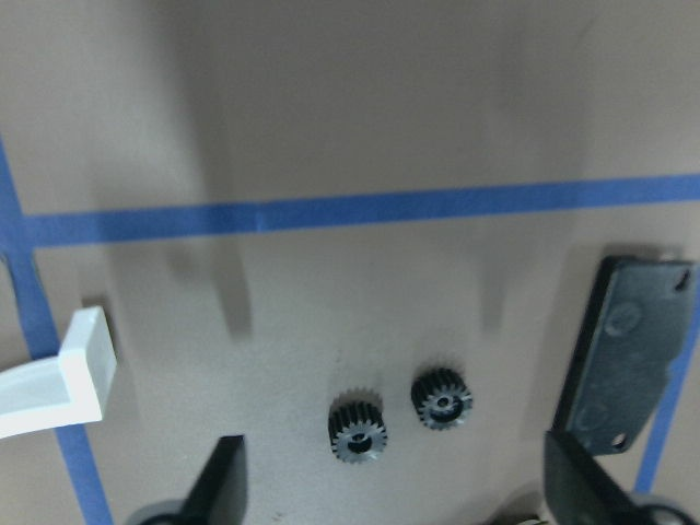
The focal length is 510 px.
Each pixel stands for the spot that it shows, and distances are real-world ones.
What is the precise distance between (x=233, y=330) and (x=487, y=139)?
0.105 metres

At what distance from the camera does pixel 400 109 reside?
0.153 m

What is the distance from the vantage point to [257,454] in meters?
0.196

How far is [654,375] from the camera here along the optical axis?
0.204 m

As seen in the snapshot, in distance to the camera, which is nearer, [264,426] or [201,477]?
[201,477]

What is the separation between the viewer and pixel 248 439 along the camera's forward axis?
0.192 metres

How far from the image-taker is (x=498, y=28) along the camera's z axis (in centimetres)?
14.9

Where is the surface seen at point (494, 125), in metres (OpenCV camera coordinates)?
(0.045, -0.044, 0.161)

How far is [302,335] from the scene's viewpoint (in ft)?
0.586

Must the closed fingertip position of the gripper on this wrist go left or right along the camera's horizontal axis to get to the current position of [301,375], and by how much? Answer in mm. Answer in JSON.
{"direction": "left", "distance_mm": 31}

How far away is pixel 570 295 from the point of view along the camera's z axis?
0.631ft

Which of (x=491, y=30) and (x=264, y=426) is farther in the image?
(x=264, y=426)

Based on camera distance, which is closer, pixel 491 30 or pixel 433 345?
pixel 491 30

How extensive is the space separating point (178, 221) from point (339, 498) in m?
0.135

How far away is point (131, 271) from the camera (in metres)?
0.158

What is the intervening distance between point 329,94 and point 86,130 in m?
0.069

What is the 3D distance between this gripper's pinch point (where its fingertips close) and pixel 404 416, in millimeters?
43

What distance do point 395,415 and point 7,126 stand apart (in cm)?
16.1

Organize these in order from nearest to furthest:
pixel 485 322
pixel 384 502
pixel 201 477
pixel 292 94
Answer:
pixel 201 477 < pixel 292 94 < pixel 485 322 < pixel 384 502

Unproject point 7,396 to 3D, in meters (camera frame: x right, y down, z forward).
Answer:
(-0.104, 0.040, 0.152)

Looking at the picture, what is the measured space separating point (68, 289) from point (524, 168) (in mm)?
151

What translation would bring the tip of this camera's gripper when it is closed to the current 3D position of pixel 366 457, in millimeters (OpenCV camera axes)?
(-7, 16, 33)

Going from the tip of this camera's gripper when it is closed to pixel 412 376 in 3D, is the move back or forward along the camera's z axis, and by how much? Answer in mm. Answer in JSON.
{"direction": "forward", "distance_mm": 35}

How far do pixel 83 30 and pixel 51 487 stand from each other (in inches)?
6.22

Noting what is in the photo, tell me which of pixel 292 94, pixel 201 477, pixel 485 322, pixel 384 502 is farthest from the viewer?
pixel 384 502

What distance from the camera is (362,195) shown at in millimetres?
162

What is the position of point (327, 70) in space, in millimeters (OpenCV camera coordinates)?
(-7, -56, 145)
